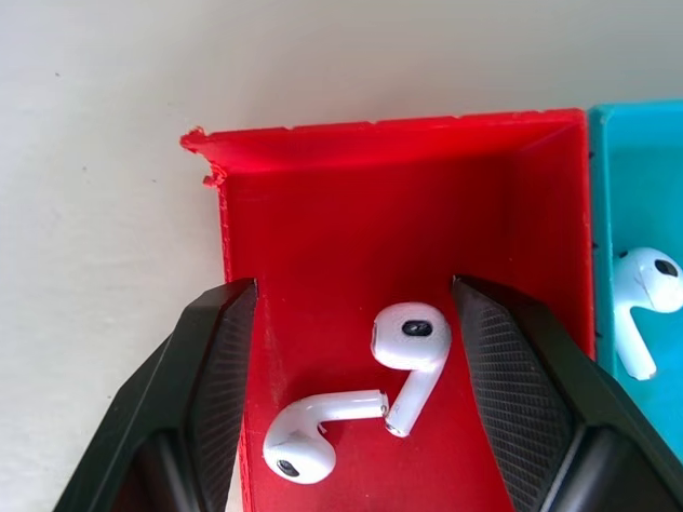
<question>Determine whether point (69,113) or point (516,342) is closer to the camera.</question>
<answer>point (516,342)</answer>
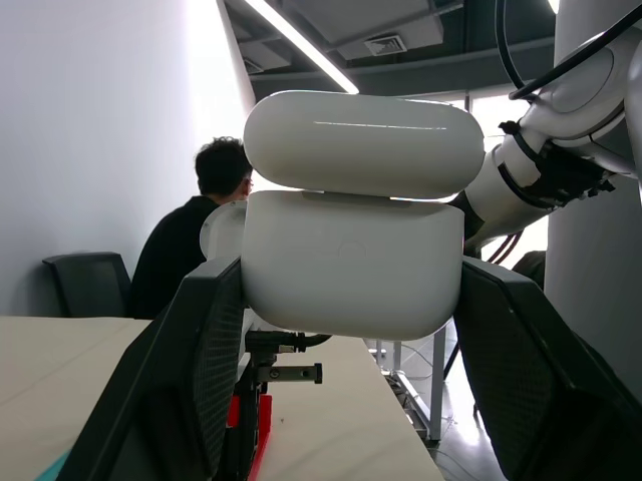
<question>Determine whether point (419,453) or point (230,278) is closer to the camera.</question>
<answer>point (230,278)</answer>
